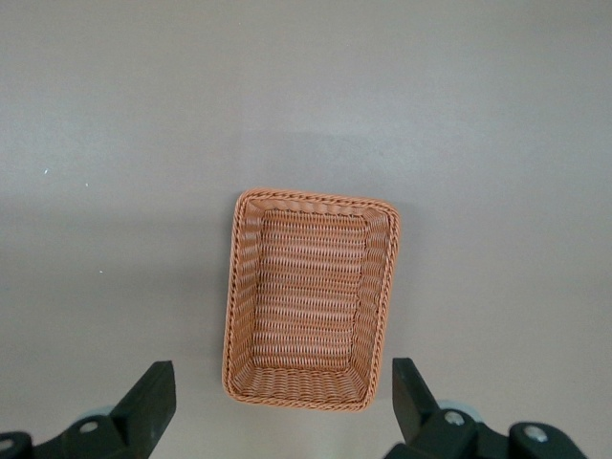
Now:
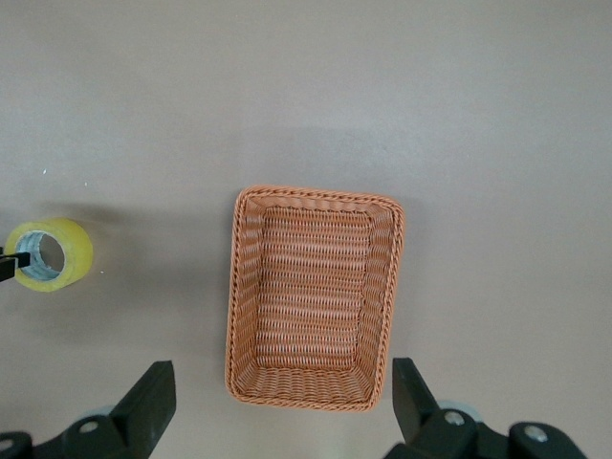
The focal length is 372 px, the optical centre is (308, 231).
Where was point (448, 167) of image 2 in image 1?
[442, 173]
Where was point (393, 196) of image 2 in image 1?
[389, 201]
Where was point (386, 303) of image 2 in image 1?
[381, 305]
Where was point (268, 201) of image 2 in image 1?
[267, 204]
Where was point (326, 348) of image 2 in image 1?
[322, 349]
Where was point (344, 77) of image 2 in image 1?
[343, 85]
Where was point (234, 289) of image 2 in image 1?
[233, 289]
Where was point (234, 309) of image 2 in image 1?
[232, 309]
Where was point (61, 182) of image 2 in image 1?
[62, 182]
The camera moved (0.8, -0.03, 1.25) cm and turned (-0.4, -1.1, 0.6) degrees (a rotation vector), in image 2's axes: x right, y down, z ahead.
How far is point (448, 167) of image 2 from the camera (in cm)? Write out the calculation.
Same point in image 1: (442, 173)
Lens distortion: small
With the camera's turn undone = (442, 173) rotated by (0.4, 1.1, -0.6) degrees = (450, 168)
Parallax in x = 450 - 448 = 2 px, too small to triangulate
Depth by eye ~ 57.2 cm
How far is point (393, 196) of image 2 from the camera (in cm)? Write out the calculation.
Same point in image 1: (389, 201)
Lens distortion: small
With the camera's turn undone = (389, 201) rotated by (0.4, 1.1, -0.6) degrees = (396, 197)
Parallax in x = 396 - 393 = 3 px, too small to triangulate
Depth by eye ~ 58.1 cm
